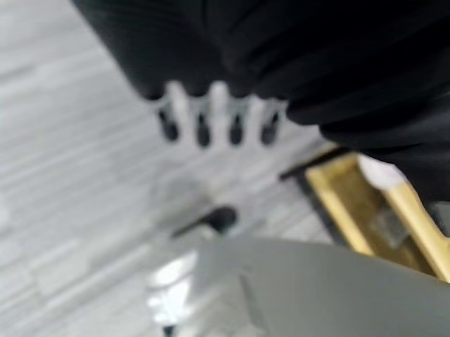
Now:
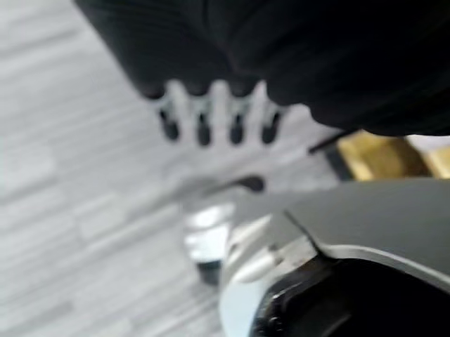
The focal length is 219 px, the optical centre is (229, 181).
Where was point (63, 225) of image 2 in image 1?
[20, 281]
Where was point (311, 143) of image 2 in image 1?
[282, 170]
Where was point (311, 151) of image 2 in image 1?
[281, 177]
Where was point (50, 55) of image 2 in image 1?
[3, 95]
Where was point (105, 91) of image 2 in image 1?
[64, 130]
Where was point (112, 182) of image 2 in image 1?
[73, 228]
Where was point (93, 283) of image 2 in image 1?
out of view
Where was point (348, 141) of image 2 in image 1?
[316, 170]
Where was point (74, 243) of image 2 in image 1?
[33, 300]
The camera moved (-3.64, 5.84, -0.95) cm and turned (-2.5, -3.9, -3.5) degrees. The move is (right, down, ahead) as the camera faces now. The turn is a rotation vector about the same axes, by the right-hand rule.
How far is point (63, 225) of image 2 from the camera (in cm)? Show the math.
Match in image 1: (20, 281)
Lens distortion: small
Without the rotation = (20, 281) rotated by (2.5, 3.9, 3.5) degrees = (45, 253)
Parallax in y = 253 − 225 = 28 px
Pixels from centre = 253 − 181 = 72 px
Depth = (focal length × move down − pixels from centre × move ahead) ÷ parallax = (219 × 5.84 − 72 × (-0.95)) ÷ 28 = (1278.96 − (-68.4)) ÷ 28 = 1347.36 ÷ 28 = 48.1 cm
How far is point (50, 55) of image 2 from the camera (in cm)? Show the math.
Match in image 1: (3, 95)
Lens distortion: small
Without the rotation = (3, 95) rotated by (2.5, 3.9, 3.5) degrees = (34, 77)
Parallax in y = 77 − 55 = 22 px
Pixels from centre = 77 − 181 = -104 px
Depth = (focal length × move down − pixels from centre × move ahead) ÷ parallax = (219 × 5.84 − (-104) × (-0.95)) ÷ 22 = (1278.96 − 98.8) ÷ 22 = 1180.16 ÷ 22 = 53.6 cm
